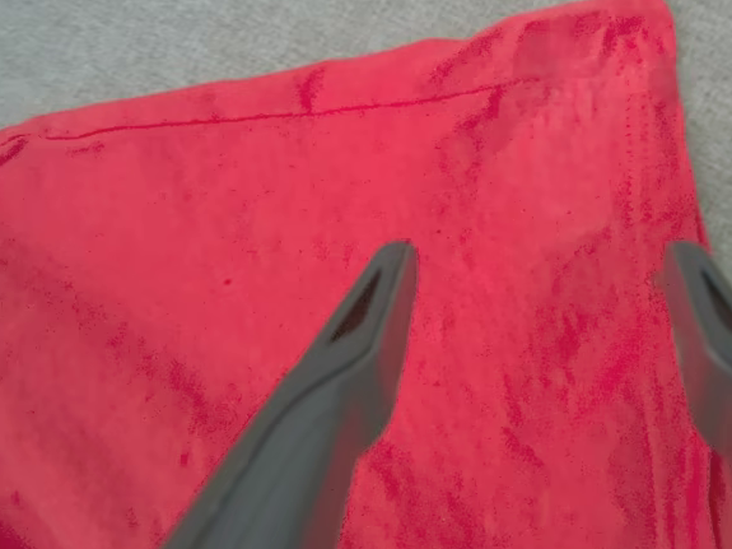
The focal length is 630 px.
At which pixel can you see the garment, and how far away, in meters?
(227, 347), 0.205 meters

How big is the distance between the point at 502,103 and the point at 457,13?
0.104ft

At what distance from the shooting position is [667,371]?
158mm

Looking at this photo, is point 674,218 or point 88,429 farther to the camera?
point 88,429

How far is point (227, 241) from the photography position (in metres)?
0.204

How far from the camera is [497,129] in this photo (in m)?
0.175

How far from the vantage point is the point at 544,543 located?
6.85 inches

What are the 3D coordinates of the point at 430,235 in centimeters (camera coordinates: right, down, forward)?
(1.9, -1.1, 18.3)

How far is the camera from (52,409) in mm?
223

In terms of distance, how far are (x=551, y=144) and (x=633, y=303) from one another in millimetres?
51

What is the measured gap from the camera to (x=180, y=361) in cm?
21.0

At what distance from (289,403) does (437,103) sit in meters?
0.123

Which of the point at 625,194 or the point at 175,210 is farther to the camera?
the point at 175,210

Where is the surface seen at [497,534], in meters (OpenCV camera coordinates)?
(0.037, 0.073, 0.179)

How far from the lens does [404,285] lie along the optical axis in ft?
0.329

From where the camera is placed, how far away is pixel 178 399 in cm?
21.0

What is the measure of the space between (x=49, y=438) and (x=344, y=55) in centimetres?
14.8

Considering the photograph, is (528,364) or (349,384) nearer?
(349,384)
